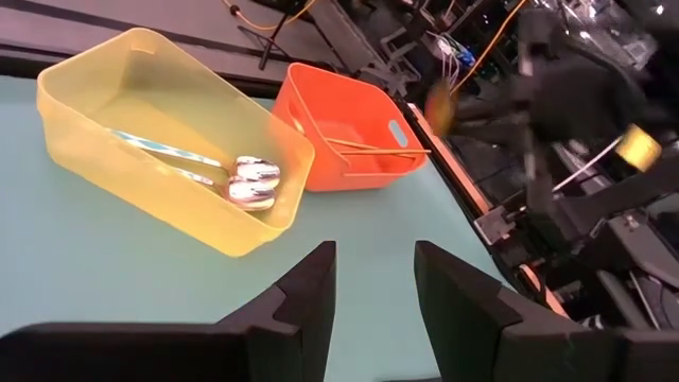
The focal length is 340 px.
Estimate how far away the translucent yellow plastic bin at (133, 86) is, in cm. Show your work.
Real size ≈ 13.6 cm
Edges: (134, 205), (209, 70)
Size in pixels = √((209 - 134)² + (205 - 70)²) = 154 px
Depth = focal length · real size / size in pixels = 340 · 13.6 / 154 = 30.0 cm
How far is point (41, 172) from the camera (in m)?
0.240
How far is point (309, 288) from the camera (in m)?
0.072
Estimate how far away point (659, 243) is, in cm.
108.9
